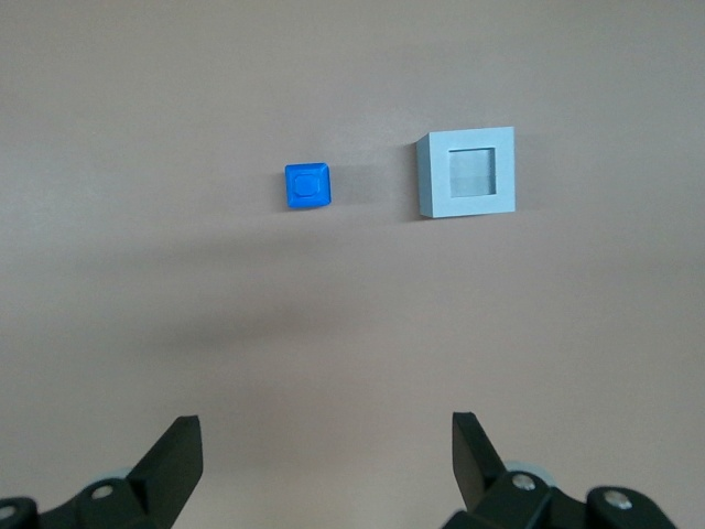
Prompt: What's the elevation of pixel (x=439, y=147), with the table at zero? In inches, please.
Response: It's 3.0 in up.

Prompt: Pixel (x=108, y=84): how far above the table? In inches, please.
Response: Its height is 0.0 in.

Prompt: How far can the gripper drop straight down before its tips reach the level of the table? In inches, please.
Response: I'd estimate 15.4 in.

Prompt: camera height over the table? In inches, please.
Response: It's 21.1 in up.

